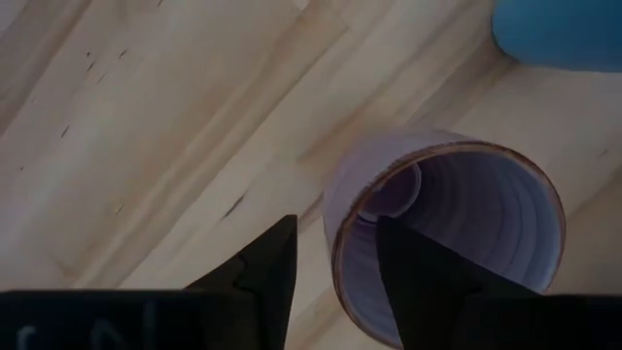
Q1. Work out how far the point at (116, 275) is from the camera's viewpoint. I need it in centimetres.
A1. About 22.0 centimetres from the camera.

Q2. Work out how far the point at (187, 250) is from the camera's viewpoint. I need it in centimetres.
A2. About 21.8 centimetres from the camera.

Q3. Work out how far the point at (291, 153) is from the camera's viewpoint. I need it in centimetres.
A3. About 20.4 centimetres from the camera.

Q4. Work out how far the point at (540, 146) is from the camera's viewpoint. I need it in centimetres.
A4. About 21.4 centimetres from the camera.

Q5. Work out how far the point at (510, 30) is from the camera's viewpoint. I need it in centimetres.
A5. About 17.2 centimetres from the camera.

